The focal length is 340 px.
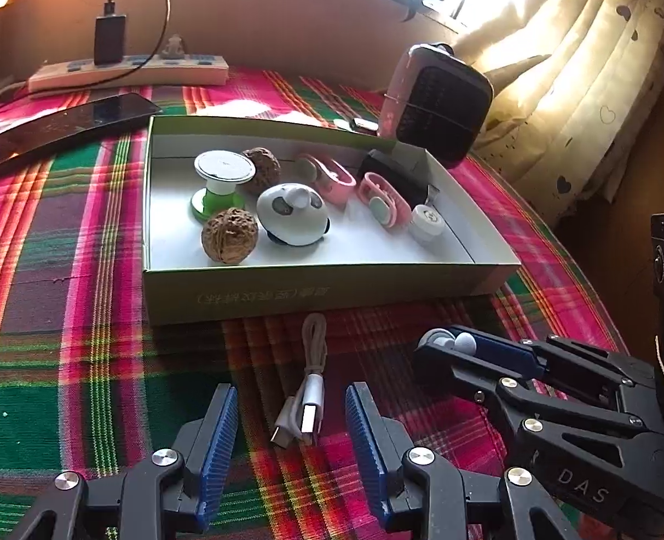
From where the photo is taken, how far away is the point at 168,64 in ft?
1.032

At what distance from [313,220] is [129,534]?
0.177 meters

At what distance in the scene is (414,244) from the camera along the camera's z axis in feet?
0.805

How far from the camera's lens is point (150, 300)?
11.6cm

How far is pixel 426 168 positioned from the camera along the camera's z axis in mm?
303

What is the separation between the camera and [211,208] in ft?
0.601

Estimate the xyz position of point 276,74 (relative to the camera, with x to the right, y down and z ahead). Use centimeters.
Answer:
(-7.7, -31.2, 46.7)

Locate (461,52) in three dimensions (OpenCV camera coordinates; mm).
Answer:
(252, -408, 504)

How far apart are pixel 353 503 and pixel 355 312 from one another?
0.318 ft

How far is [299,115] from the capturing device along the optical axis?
0.355 metres

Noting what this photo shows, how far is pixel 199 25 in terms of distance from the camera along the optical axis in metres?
0.405

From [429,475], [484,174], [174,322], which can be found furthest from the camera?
[484,174]

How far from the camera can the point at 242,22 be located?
16.78 inches

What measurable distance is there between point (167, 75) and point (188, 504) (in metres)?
0.421

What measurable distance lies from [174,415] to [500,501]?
11.5 cm

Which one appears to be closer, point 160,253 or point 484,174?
point 160,253

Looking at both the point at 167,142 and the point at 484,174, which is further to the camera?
the point at 484,174

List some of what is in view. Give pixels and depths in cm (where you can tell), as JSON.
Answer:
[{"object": "black charger", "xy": [110, 39]}, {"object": "panda-shaped gadget", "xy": [294, 213], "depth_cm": 18.9}, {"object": "dark phone", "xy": [72, 126], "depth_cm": 19.8}, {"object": "bundled white USB cable", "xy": [313, 389]}, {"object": "shallow green-and-white box", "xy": [318, 290], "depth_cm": 15.4}]
